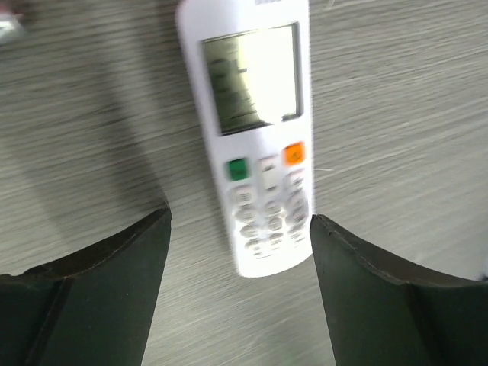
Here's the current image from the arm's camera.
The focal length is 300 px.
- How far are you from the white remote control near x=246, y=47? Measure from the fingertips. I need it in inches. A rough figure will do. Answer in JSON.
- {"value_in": 3}
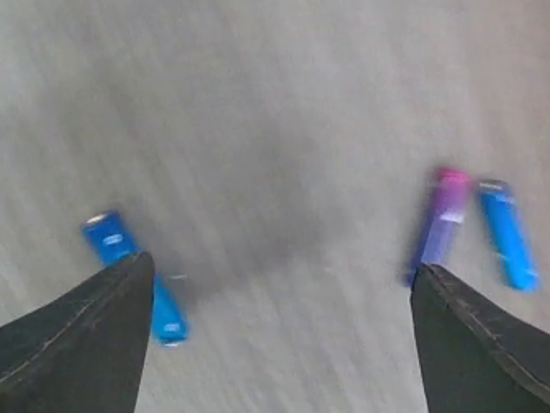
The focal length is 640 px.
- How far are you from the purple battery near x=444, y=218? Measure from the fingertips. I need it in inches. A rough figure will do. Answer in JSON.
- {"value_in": 3}
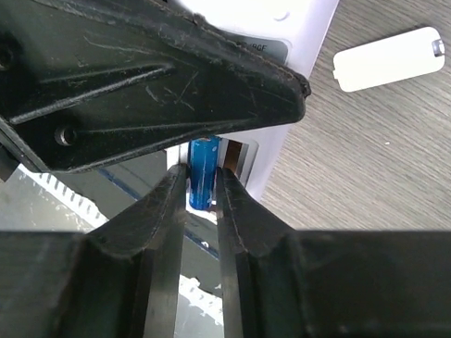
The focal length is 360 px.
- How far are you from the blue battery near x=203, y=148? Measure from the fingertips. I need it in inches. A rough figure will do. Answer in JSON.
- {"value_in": 1}
